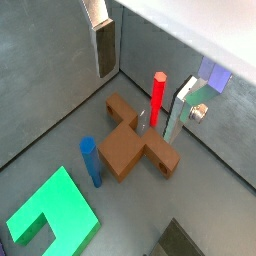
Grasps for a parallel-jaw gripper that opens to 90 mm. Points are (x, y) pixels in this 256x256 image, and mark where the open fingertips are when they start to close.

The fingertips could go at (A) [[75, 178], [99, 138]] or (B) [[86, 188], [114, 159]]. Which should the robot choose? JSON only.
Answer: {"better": "A", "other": "slips"}

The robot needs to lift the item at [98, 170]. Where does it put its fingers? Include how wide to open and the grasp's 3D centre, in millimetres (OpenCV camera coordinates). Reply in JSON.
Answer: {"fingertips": [[77, 166], [104, 152]], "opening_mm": 43, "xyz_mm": [-51, 34, 237]}

